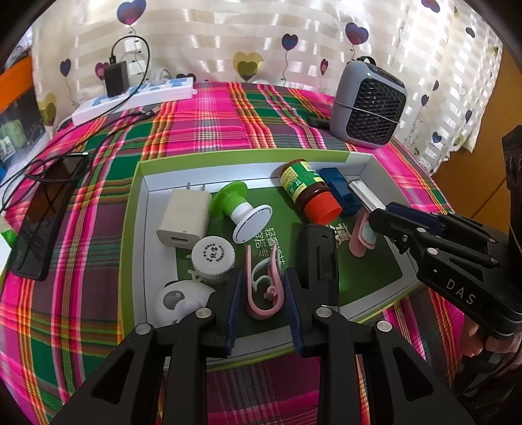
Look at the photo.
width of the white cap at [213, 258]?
Approx. 3 cm
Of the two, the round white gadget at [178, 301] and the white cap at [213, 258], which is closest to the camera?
The round white gadget
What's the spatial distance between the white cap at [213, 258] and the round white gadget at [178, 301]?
Approx. 3 cm
